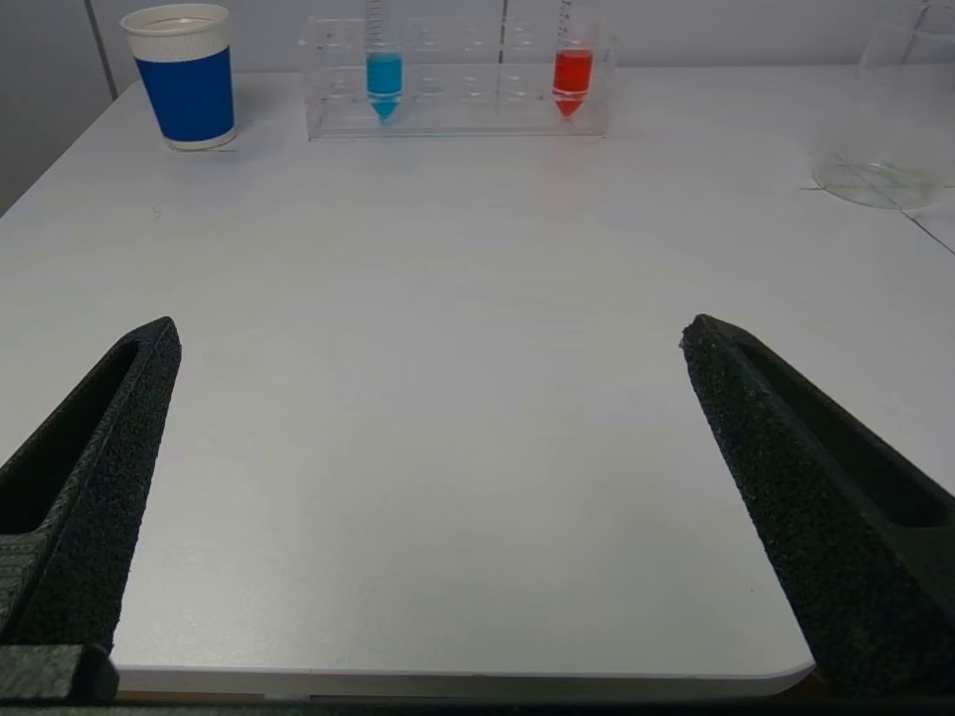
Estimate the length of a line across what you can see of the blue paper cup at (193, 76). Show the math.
Actual size ≈ 6.4 cm
Endpoints: (143, 80), (231, 73)
Size in the image = √((231 − 143)² + (80 − 73)²) = 88 px
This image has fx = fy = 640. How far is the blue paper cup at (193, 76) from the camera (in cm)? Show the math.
Distance = focal length × actual size / size in the image = 640 × 6.4 / 88 = 46.5 cm
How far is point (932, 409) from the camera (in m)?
0.284
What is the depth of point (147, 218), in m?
0.432
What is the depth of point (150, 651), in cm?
21.3
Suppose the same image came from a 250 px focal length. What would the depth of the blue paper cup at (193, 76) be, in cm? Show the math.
Distance = focal length × actual size / size in the image = 250 × 6.4 / 88 = 18.2 cm
